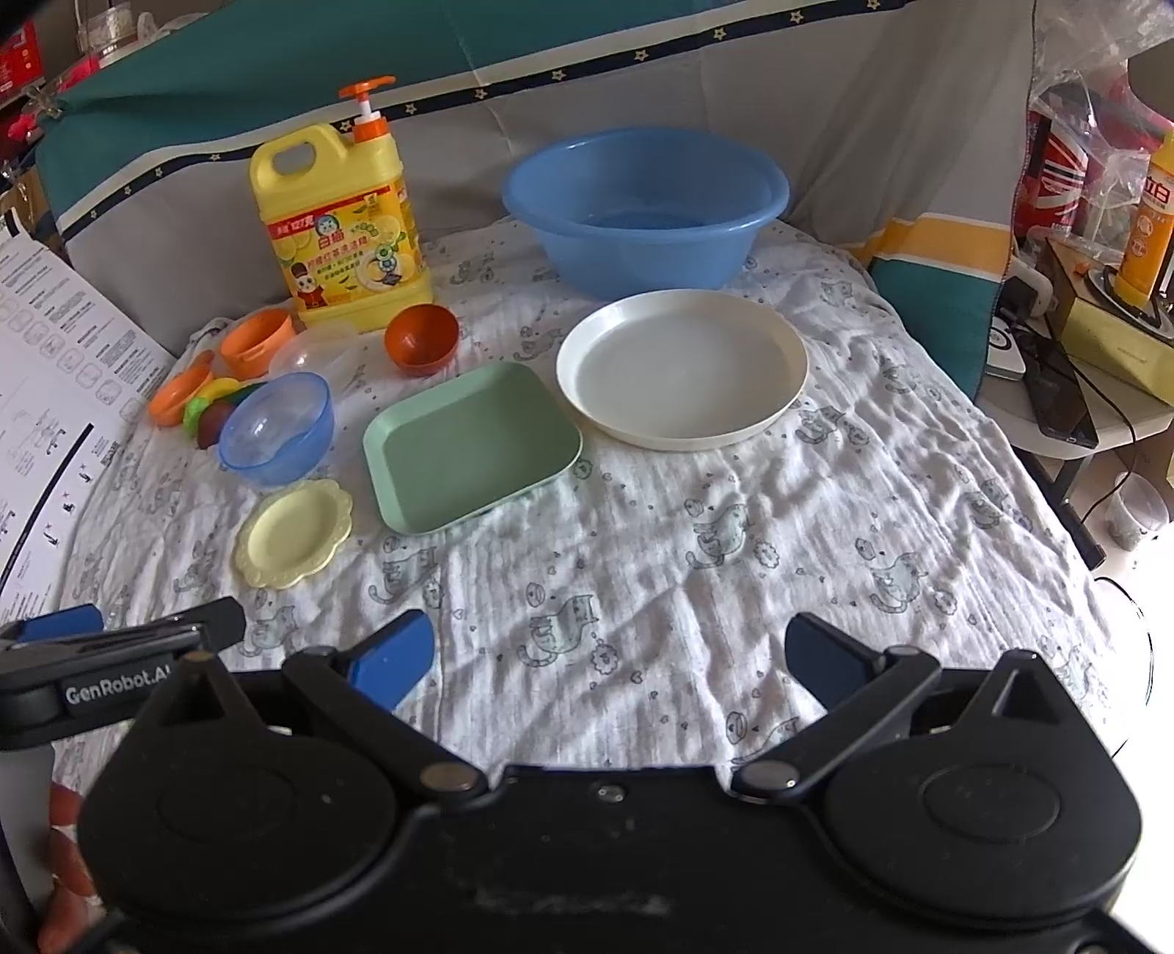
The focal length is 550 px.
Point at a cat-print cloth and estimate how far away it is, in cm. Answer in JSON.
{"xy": [609, 614], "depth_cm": 28.5}
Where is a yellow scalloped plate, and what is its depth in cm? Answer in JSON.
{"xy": [299, 525], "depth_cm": 34.7}
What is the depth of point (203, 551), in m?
0.336
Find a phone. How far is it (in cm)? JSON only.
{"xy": [1054, 389], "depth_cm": 42.5}
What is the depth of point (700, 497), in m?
0.329
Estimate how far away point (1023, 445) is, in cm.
43.9
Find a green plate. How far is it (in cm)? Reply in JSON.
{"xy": [486, 435], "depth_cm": 38.9}
